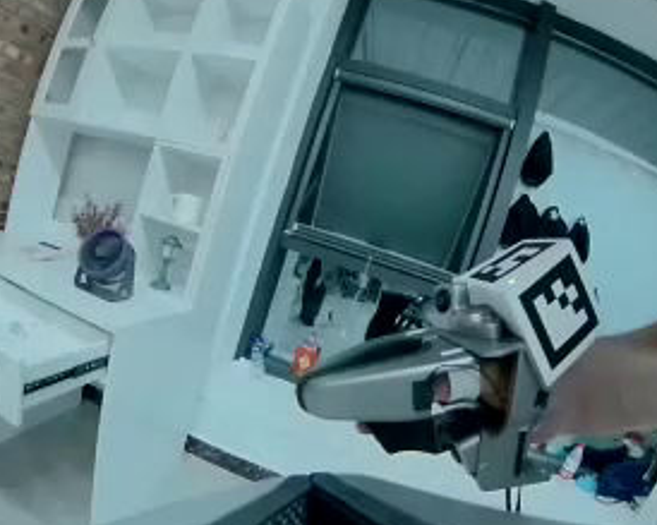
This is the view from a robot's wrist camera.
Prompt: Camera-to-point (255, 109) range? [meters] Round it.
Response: 1.1 metres

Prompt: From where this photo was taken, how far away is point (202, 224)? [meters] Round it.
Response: 1.2 metres

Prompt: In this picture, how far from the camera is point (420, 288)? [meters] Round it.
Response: 1.7 metres

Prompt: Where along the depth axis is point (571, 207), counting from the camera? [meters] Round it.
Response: 1.6 metres

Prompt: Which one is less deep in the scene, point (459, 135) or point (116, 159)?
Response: Point (116, 159)

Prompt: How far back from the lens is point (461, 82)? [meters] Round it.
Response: 1.8 metres

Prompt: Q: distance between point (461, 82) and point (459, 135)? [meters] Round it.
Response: 0.3 metres

